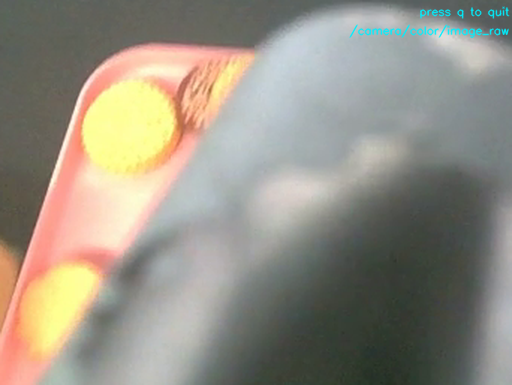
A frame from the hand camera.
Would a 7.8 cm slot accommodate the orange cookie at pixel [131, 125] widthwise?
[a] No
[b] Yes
[b]
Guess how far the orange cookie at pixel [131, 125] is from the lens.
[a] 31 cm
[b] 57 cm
[a]
